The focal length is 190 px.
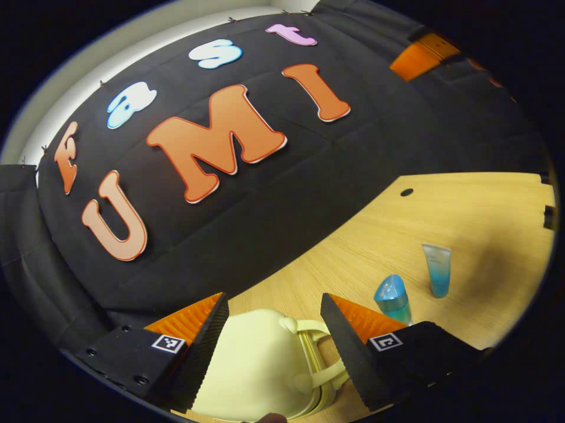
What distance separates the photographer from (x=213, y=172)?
21.98 inches

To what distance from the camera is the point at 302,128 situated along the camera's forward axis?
603 millimetres

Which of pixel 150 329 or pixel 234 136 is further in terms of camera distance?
pixel 234 136

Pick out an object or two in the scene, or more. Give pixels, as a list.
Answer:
- translucent blue tube (436,269)
- blue bottle (392,300)
- wooden table (480,211)
- small pale cream suitcase (256,367)

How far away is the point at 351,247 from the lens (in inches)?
22.24

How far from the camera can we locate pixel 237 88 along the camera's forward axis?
508 millimetres

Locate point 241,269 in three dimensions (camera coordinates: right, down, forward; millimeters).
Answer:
(-154, 249, 662)

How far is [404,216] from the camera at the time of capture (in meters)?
0.525

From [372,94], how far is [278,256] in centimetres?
90.3

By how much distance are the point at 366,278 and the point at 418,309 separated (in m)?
0.179

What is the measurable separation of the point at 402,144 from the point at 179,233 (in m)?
1.057

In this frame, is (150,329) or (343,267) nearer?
(150,329)

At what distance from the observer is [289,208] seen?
0.656 meters

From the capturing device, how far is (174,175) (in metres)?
0.525

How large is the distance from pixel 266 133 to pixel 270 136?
1.8 cm

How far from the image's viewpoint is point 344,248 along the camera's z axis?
1.924 ft

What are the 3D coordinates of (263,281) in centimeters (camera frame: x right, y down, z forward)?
(-7.0, 30.8, 68.4)

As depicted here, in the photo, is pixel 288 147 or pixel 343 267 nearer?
pixel 343 267
